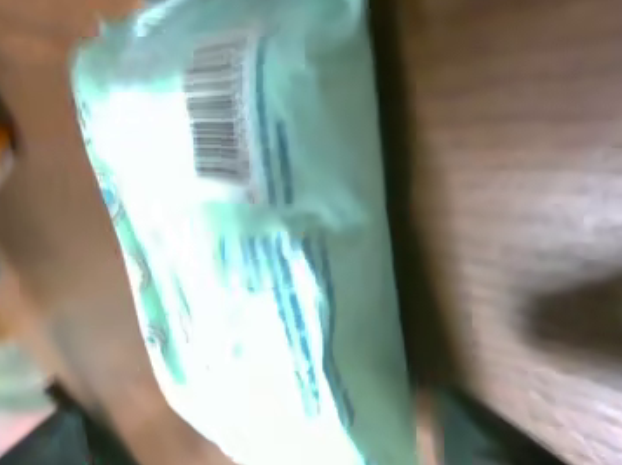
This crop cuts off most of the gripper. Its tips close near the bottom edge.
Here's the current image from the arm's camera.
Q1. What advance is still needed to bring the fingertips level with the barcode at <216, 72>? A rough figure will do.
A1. Roughly 21 mm.

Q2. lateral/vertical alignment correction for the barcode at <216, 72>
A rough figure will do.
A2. Left 4 mm and up 57 mm.

